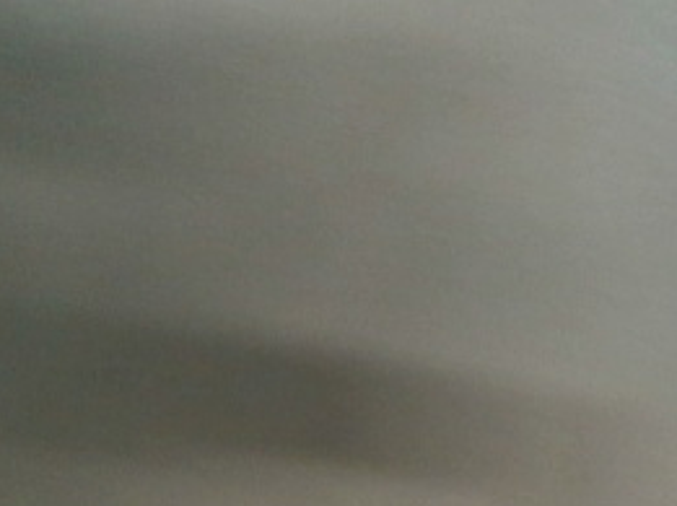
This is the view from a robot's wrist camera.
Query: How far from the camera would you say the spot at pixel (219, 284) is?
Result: Around 0.256m.
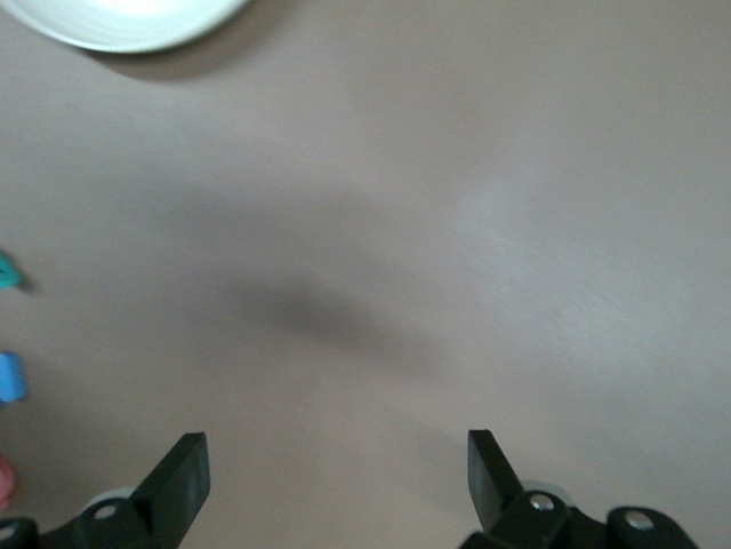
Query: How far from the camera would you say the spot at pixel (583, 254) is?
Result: Around 0.259m.
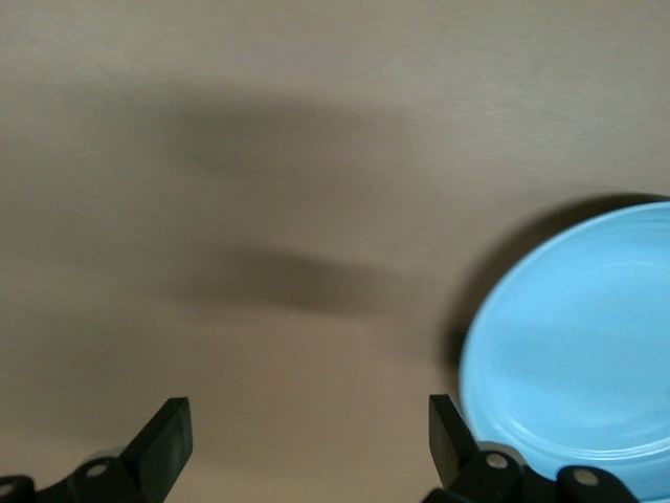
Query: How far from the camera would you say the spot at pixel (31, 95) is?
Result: Around 0.226m.
